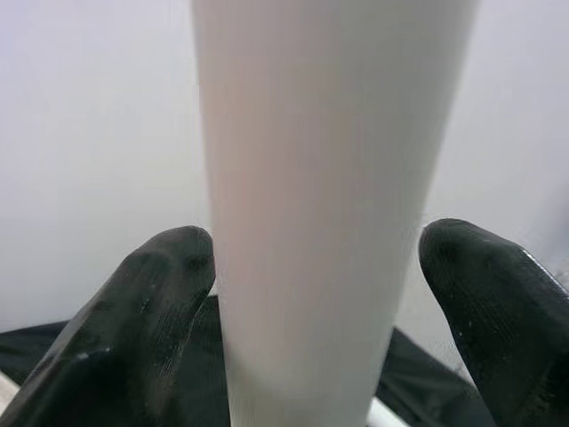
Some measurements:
Looking through the camera, the point at (x=452, y=289) is about 8.2 cm away.
Measured from the camera, the point at (x=546, y=410) is 5.8 cm away.
From the lens, the point at (x=283, y=363) is about 7.5 cm away.
The scene depth at the point at (x=479, y=339) is 7.2 cm.
The camera sees the point at (x=242, y=293) at a depth of 7.4 cm.
